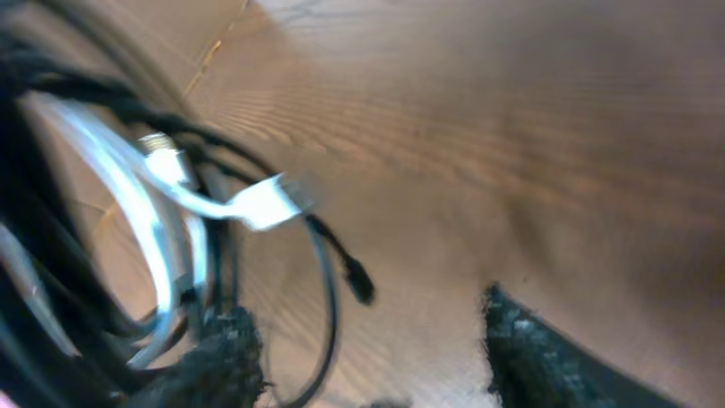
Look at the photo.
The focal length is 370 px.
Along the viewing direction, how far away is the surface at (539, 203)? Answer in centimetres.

24.9

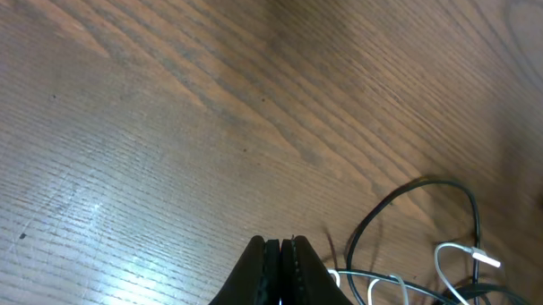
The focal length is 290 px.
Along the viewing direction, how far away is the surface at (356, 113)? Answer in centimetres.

26.0

